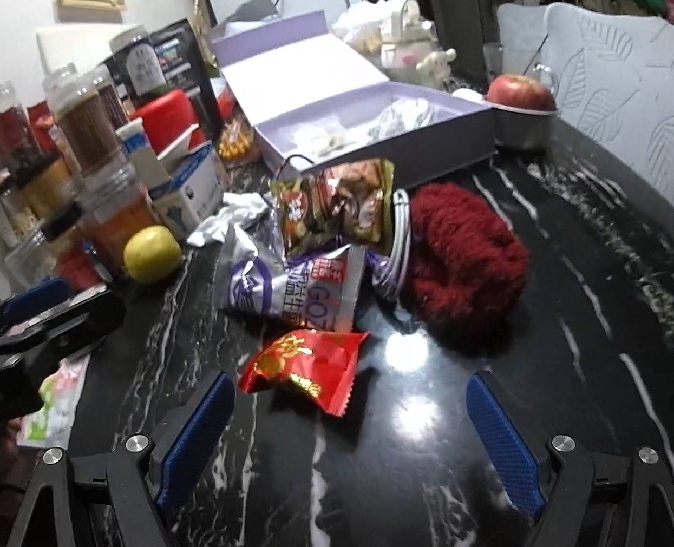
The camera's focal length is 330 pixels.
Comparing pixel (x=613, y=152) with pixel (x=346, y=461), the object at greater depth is pixel (x=613, y=152).
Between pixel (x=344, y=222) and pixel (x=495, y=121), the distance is 23 centimetres.
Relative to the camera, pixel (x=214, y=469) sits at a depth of 16 centimetres.
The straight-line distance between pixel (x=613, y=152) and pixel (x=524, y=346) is 47 centimetres.
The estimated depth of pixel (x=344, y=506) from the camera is 13 centimetres.
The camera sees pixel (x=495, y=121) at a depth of 30 centimetres.
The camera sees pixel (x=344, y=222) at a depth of 21 centimetres.
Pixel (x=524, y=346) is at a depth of 16 centimetres.
